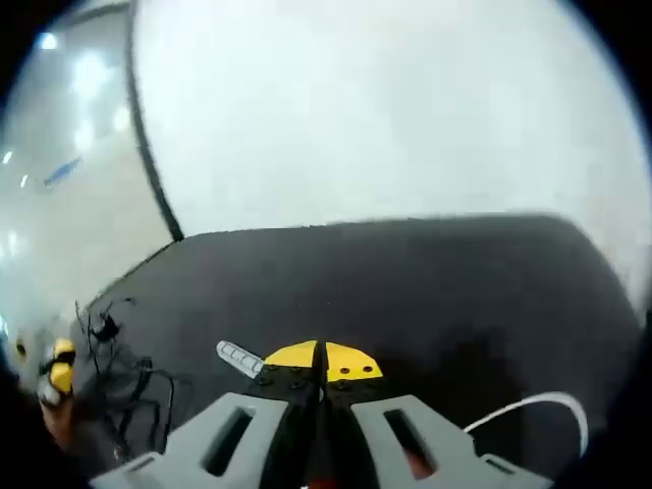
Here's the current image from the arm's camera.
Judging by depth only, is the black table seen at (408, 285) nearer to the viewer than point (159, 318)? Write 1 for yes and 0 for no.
1
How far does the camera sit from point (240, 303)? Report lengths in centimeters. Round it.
about 27 cm
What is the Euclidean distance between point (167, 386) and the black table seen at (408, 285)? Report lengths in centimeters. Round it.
about 30 cm
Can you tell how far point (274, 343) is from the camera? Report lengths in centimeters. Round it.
about 19 cm
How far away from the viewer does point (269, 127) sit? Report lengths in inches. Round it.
about 15 in
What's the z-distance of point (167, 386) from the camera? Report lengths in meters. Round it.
about 0.15 m
